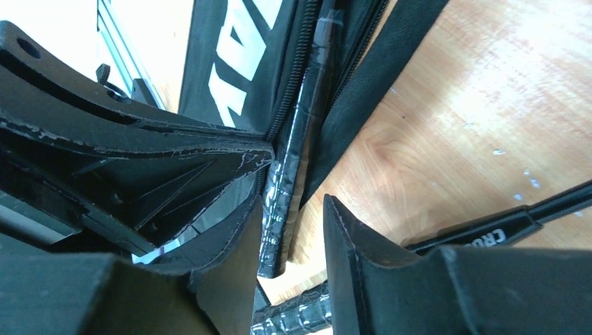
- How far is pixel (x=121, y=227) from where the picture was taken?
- about 12.8 centimeters
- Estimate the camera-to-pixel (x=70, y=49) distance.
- about 52.0 centimeters
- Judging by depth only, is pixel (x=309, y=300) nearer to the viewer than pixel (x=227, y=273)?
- no
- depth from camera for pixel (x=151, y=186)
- about 14.2 centimeters
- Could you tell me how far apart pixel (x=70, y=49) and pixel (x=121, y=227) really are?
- about 55.4 centimeters
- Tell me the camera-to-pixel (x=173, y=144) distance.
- about 12.9 centimeters
